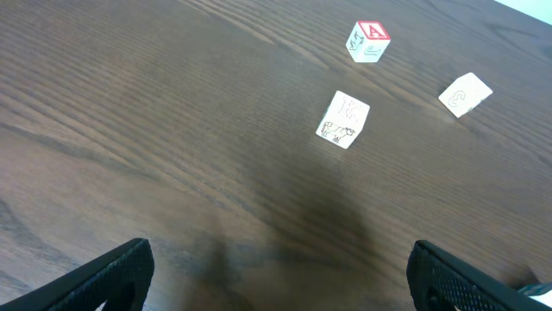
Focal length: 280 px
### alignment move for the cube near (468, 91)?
0.192 m to the right and 0.008 m up, roughly.

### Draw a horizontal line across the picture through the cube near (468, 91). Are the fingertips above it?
Nope.

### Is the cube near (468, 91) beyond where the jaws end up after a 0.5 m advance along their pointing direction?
nope

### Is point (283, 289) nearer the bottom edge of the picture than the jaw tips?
Yep.

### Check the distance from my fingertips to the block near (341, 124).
The block near (341, 124) is 0.146 m away.

